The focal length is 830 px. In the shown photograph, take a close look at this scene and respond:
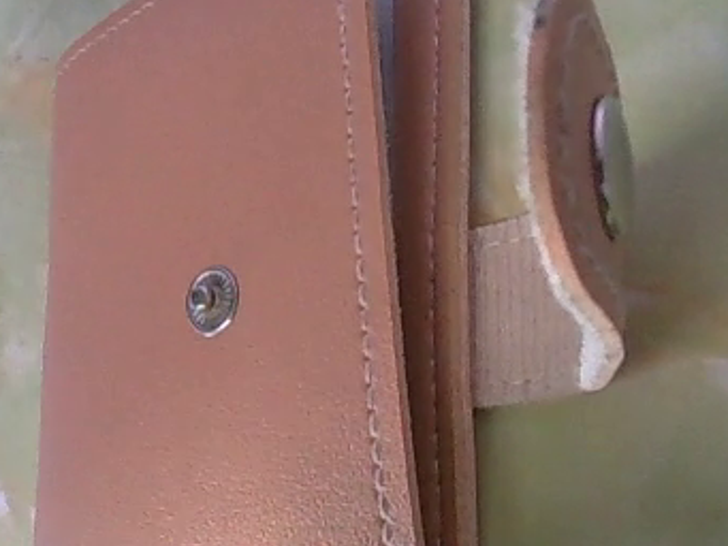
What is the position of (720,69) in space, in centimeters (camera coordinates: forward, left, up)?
(8.9, -3.6, 2.1)

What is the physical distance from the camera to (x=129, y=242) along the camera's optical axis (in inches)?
4.91

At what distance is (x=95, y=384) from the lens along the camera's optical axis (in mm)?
123

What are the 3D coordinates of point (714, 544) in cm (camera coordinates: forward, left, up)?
(7.9, -3.3, -2.6)

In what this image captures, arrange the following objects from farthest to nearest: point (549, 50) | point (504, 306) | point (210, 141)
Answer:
point (210, 141), point (504, 306), point (549, 50)

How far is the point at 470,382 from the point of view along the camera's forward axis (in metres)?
0.10

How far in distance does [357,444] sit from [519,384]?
1.9 centimetres

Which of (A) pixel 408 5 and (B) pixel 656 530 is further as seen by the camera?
(A) pixel 408 5

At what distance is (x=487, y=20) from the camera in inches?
4.35

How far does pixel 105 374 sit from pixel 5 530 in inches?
2.59

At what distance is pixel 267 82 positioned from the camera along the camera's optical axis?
113mm

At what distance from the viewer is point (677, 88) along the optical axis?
0.09 meters

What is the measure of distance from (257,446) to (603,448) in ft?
0.13

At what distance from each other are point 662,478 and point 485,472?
0.066 feet

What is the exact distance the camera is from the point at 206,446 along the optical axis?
10.5cm

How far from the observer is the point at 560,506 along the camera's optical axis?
89 mm

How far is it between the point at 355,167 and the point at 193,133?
32mm

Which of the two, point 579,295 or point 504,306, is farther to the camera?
point 504,306

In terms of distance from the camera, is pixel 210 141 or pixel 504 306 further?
pixel 210 141

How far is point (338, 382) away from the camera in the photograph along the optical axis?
0.10 meters

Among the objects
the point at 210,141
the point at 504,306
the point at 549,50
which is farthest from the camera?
the point at 210,141

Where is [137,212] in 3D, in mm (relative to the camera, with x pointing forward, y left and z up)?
(125, 34, 9)

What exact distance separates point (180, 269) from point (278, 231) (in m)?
0.02
